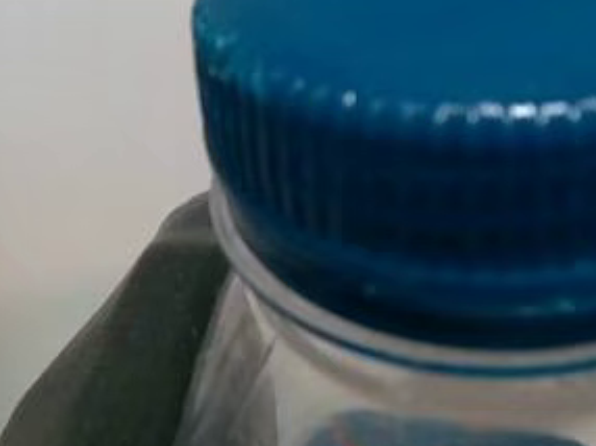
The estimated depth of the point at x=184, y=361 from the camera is 6.8 centimeters.
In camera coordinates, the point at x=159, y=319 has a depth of 7.0 centimeters.
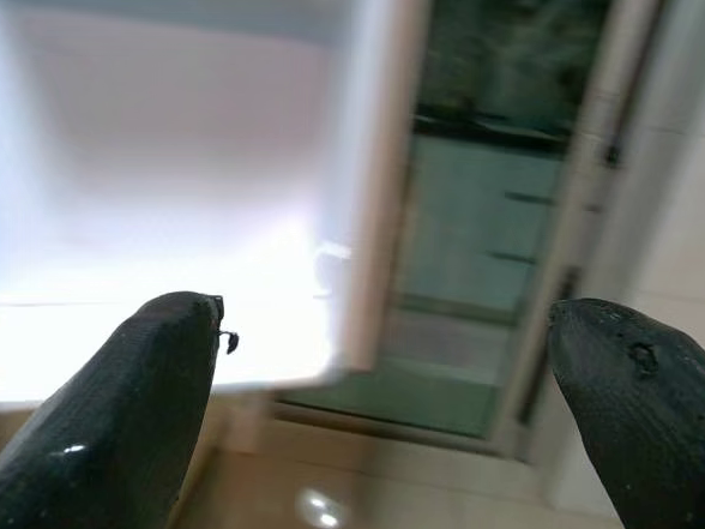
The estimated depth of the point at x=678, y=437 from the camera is 6.4 centimeters.
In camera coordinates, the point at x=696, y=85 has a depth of 77.3 centimeters.
